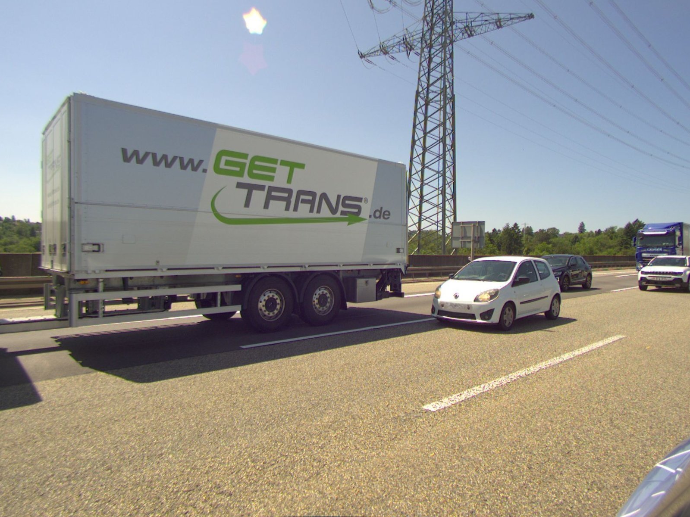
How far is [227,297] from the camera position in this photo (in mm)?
8176

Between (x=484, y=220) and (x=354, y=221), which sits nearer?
(x=354, y=221)

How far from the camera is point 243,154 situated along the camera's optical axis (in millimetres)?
7549

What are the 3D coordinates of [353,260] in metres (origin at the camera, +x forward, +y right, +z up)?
(9.64, 0.19, -0.05)

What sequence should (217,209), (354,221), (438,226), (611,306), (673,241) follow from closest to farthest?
1. (217,209)
2. (354,221)
3. (611,306)
4. (673,241)
5. (438,226)

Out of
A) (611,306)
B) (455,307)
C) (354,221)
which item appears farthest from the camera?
(611,306)

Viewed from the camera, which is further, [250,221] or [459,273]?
[459,273]

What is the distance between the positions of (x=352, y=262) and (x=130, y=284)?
4.47m

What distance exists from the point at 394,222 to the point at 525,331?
3706mm

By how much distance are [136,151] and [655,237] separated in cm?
3913

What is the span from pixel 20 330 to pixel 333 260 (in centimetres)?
552

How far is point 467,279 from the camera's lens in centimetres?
933

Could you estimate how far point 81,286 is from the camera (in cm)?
635

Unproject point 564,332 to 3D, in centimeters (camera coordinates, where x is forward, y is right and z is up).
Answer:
(848, 423, -137)

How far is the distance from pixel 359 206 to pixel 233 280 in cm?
325

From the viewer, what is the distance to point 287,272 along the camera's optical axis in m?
8.95

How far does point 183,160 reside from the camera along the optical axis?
6786 mm

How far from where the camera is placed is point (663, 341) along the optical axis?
7660 millimetres

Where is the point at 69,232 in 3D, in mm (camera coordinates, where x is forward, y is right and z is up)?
(5763, -3824, 349)

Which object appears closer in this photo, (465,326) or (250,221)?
(250,221)

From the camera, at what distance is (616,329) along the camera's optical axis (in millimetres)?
8797

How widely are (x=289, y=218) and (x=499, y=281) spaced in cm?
445

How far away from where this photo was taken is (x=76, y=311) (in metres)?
6.71
